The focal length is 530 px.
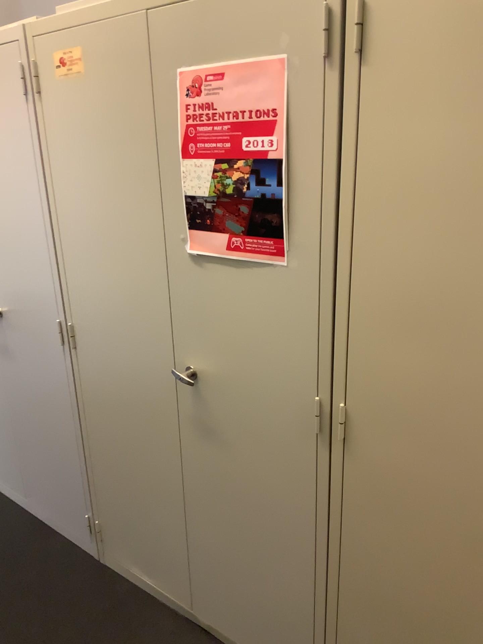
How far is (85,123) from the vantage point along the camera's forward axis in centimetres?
149

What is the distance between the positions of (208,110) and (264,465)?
888mm

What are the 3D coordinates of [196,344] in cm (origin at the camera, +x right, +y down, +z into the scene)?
(-12, 8, 144)

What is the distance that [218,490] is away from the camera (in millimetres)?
1555

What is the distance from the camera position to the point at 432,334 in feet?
3.35

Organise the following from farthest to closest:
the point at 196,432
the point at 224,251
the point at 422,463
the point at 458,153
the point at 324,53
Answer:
the point at 196,432 > the point at 224,251 > the point at 422,463 > the point at 324,53 > the point at 458,153

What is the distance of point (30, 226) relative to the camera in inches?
72.2

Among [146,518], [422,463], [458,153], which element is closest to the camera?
[458,153]

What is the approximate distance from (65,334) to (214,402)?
0.68 meters

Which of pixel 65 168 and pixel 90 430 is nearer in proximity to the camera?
pixel 65 168

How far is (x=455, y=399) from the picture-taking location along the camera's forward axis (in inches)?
40.3

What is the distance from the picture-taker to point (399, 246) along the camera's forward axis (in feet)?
3.33

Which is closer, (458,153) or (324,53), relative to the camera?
(458,153)

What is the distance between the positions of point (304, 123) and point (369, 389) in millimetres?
567

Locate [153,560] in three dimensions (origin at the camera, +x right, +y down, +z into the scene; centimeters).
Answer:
(-31, 87, 189)

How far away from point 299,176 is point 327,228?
0.41 feet

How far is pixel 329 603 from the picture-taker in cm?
139

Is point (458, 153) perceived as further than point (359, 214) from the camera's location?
No

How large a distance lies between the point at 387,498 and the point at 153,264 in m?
0.84

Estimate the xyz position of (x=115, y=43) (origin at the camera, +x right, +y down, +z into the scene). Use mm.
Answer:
(-311, -679, 1332)

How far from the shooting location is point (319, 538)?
134cm

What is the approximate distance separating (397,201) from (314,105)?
250 millimetres

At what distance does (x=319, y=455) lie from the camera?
4.17 feet
